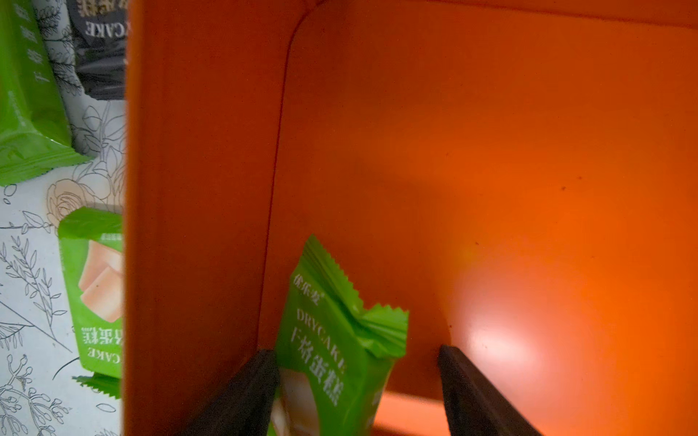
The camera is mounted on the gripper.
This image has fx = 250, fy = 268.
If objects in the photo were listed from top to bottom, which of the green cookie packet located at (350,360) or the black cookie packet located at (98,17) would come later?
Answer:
the green cookie packet
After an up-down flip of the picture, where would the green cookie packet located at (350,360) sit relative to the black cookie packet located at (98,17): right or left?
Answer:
right
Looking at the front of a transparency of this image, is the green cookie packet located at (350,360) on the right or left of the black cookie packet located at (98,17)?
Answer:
right
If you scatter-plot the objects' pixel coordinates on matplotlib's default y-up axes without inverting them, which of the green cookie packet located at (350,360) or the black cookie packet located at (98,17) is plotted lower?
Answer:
the black cookie packet
